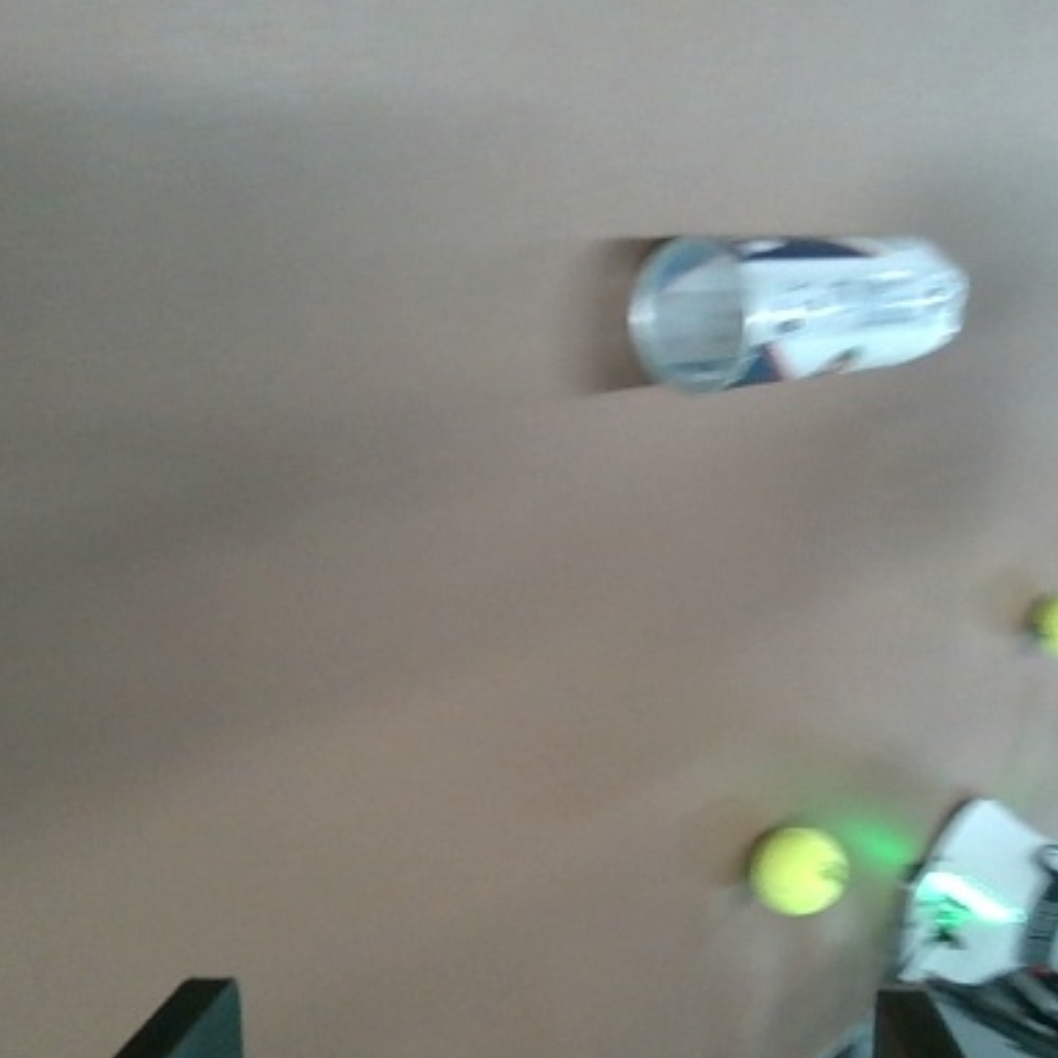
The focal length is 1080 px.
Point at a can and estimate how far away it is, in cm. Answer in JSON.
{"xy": [724, 311], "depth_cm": 53.1}
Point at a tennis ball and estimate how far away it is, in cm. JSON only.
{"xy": [799, 873], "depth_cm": 82.5}
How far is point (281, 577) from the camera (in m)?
0.453
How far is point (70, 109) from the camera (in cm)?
33.7
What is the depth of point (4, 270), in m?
0.340
